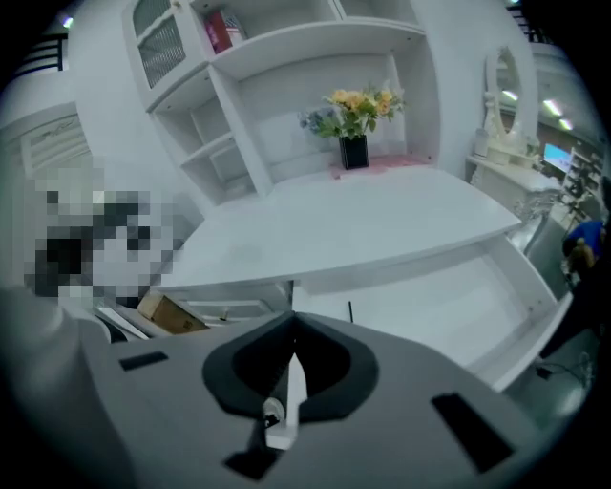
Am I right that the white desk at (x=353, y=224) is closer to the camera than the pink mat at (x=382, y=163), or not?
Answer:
yes
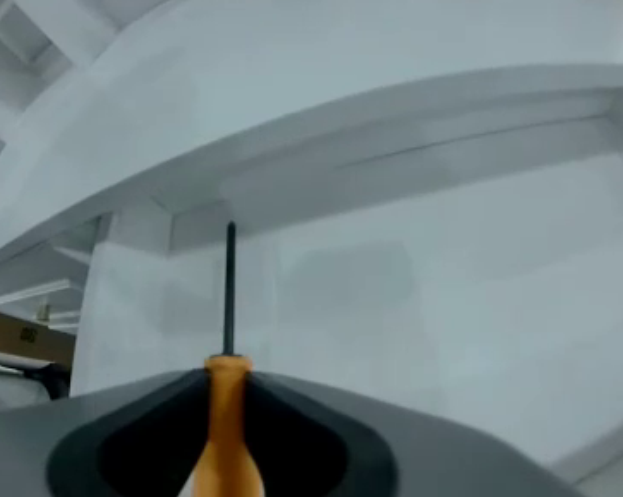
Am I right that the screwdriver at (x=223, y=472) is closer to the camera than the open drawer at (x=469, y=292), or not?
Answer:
yes
